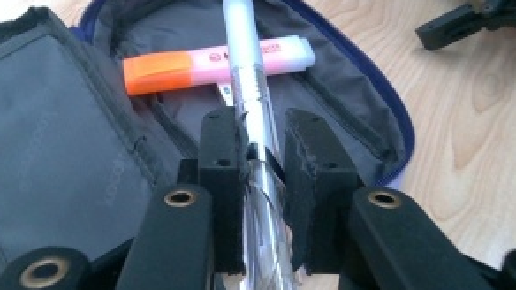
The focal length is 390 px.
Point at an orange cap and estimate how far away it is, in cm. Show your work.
Pixel: (154, 71)
Edge pixels: (124, 77), (192, 66)
Apparent size = sqrt((192 - 124)**2 + (77 - 66)**2) = 69 px
True size ~ 4.1 cm
Depth = focal length * true size / apparent size = 390 * 4.1 / 69 = 23.2 cm
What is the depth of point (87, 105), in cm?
20.8
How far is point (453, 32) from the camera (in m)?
0.280
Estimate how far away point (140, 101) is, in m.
0.240
